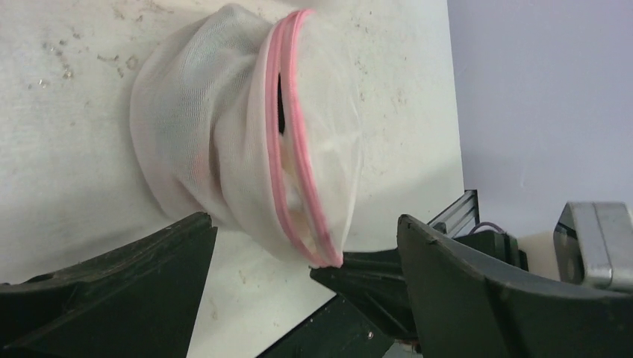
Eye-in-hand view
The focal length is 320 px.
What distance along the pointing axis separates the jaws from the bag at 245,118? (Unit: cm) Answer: 4.5 centimeters
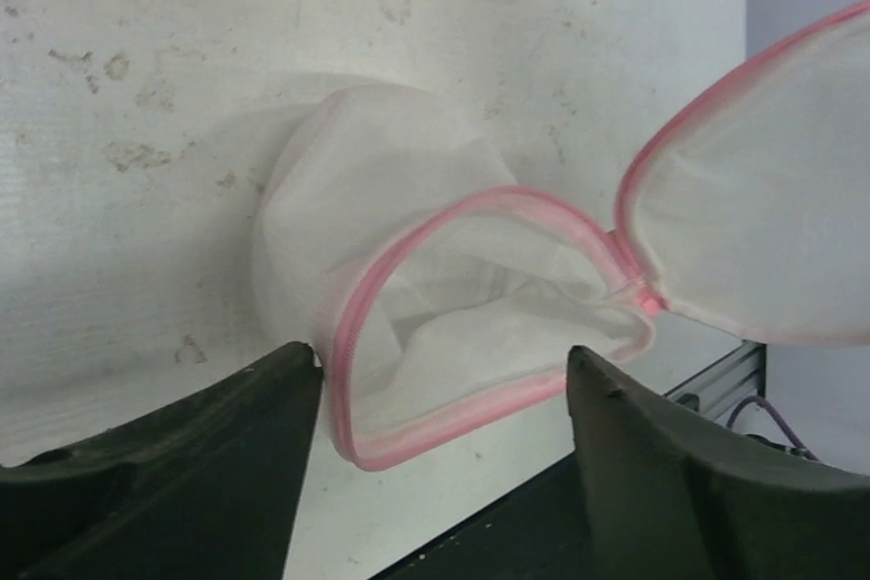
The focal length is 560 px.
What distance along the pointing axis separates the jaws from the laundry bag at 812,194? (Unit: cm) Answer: 8.4 centimeters
